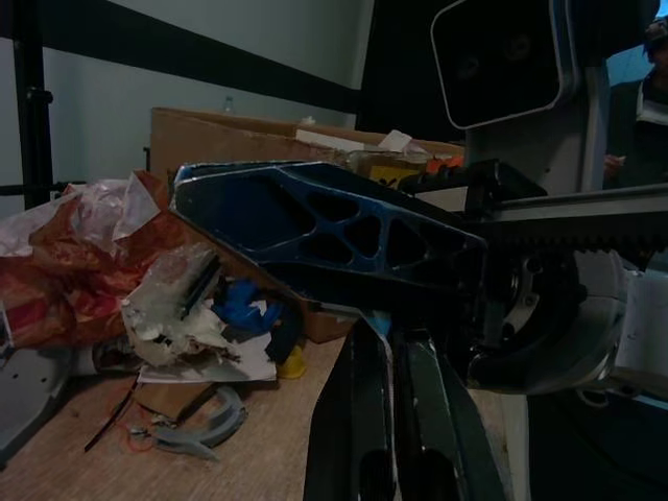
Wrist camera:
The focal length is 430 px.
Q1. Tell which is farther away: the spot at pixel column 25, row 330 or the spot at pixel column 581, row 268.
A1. spot at pixel column 25, row 330

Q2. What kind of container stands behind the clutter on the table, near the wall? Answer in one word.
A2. Box

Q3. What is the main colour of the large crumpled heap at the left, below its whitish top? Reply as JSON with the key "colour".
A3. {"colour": "red-orange"}

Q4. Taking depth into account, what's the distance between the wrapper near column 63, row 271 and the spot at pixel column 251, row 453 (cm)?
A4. 16.5

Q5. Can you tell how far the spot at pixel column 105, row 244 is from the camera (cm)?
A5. 30.9

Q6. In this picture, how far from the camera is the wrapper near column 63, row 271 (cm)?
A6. 26.4

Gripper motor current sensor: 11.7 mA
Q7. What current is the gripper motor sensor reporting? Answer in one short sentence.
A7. The gripper motor sensor reports 11.7 mA.

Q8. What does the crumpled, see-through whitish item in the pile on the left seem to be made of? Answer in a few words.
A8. Thin clear plastic

